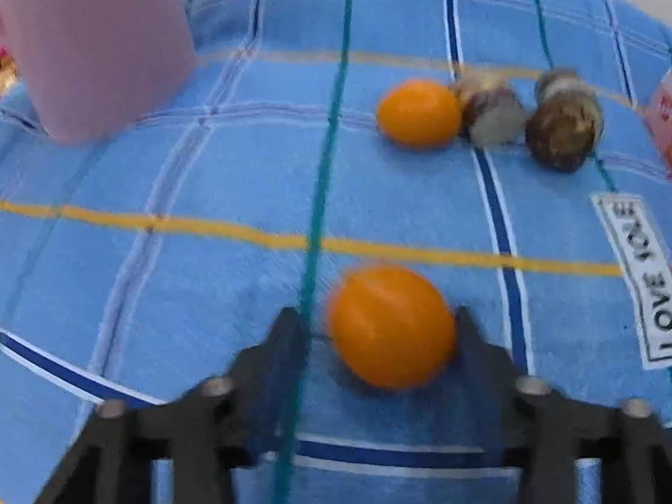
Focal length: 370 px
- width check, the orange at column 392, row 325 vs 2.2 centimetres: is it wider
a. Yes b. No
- a.
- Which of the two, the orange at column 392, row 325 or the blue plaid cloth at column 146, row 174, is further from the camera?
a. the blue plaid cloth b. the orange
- a.
